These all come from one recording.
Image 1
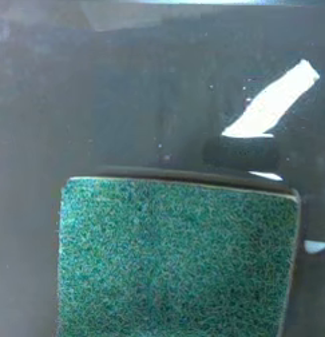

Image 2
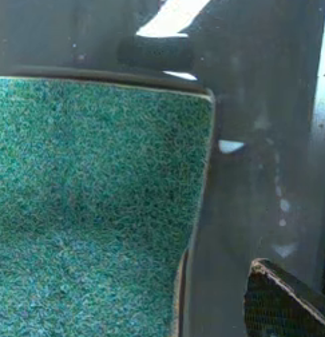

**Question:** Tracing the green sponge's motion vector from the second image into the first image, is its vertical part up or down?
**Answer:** Down.

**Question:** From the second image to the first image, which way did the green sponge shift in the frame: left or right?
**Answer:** Right.

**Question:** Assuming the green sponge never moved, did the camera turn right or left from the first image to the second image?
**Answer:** Right.

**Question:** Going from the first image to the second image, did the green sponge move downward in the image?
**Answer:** No.

